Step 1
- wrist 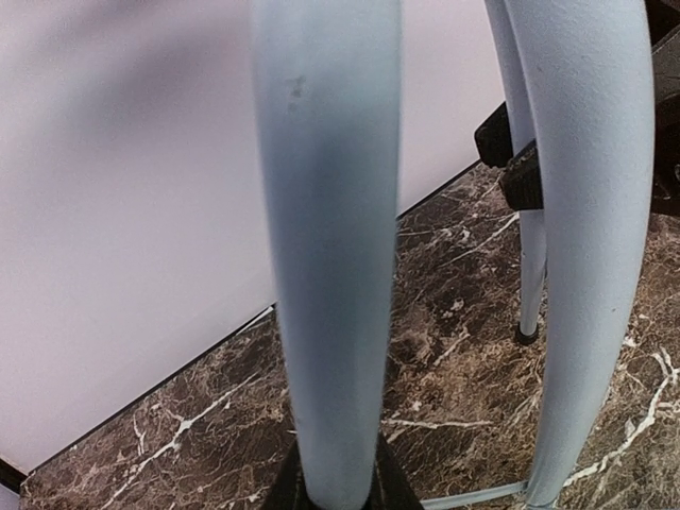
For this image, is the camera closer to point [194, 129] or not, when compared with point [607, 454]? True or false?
False.
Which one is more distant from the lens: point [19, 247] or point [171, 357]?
Point [171, 357].
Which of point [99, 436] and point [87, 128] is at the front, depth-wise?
Point [87, 128].
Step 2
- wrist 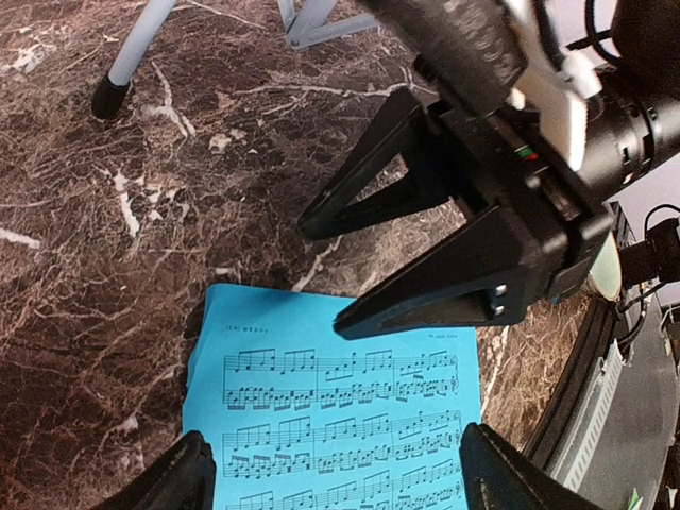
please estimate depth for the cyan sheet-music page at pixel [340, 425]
192 mm.
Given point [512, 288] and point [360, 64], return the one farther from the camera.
Point [360, 64].
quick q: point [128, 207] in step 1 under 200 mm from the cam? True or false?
False.
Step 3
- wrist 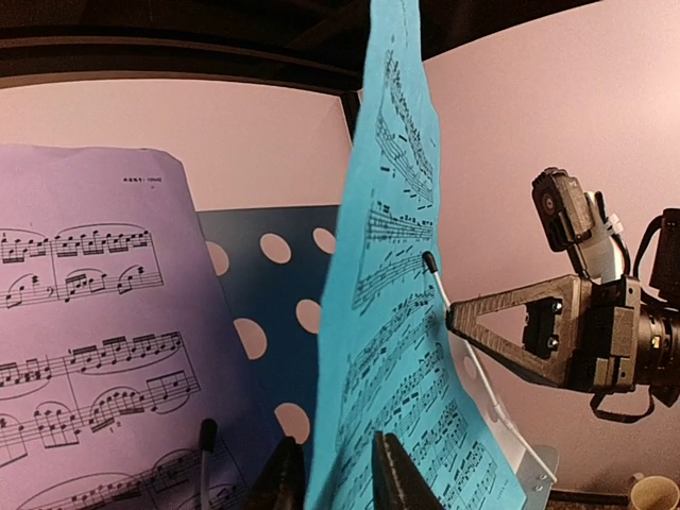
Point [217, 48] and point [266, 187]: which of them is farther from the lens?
Point [217, 48].
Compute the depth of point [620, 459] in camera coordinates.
513 mm.
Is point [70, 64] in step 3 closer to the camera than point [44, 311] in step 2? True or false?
False.
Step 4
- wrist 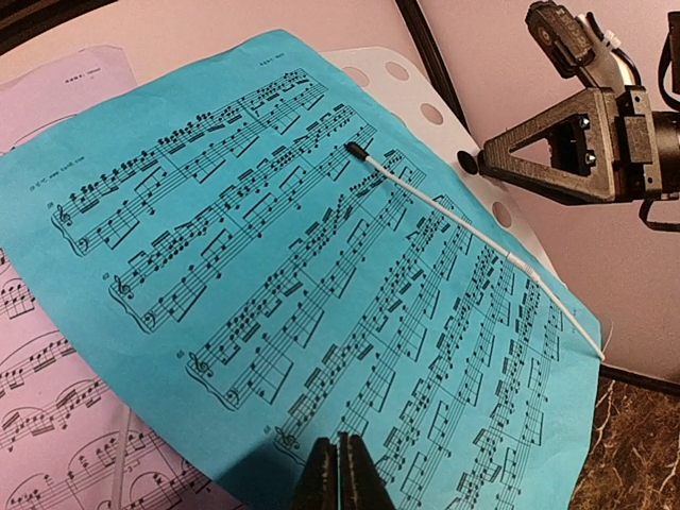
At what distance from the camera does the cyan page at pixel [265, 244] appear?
150 mm.
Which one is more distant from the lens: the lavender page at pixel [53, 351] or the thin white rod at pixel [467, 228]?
The thin white rod.
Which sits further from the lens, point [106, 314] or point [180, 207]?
Point [180, 207].
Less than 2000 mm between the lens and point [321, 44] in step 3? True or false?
False.
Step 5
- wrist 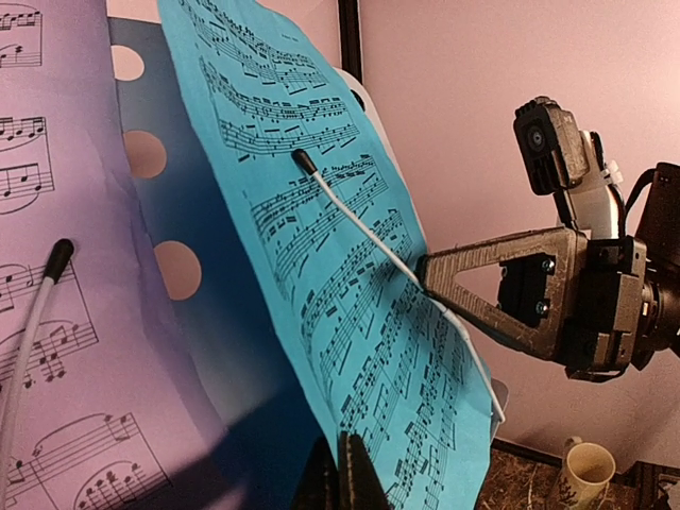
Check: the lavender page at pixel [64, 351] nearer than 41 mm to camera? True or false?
False.
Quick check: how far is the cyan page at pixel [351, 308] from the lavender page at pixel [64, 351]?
101 mm.
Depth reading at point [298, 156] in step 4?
178 mm.
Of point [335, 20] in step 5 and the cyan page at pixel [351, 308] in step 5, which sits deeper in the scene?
Point [335, 20] in step 5.
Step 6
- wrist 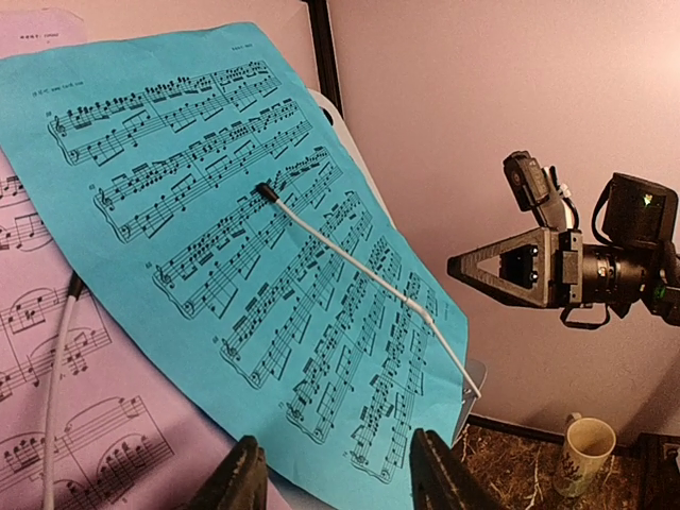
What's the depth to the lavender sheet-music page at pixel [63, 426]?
85 mm.
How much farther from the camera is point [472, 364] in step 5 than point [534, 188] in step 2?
101 mm.
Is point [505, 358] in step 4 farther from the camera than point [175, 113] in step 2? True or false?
False.
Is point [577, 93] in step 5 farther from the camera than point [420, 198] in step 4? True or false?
True.
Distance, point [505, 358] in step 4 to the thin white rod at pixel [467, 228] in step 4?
77 mm.
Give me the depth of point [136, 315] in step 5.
93 mm.
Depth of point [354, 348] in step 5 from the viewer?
134 mm.
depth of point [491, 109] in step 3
590 mm.
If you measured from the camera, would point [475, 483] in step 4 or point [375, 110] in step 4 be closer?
Point [475, 483] in step 4.
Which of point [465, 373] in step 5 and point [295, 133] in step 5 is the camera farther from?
Point [465, 373] in step 5.
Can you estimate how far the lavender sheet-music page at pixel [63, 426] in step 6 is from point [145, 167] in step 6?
108 mm.
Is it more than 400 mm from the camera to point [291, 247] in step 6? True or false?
False.
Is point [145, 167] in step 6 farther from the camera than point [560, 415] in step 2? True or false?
False.
